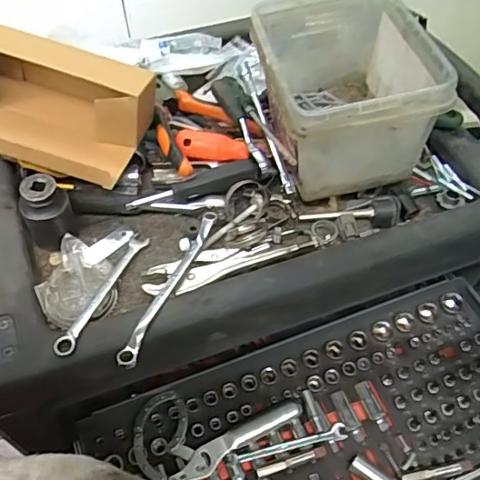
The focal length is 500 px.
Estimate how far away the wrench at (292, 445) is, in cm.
58.2
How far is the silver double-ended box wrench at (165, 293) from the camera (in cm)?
50.5
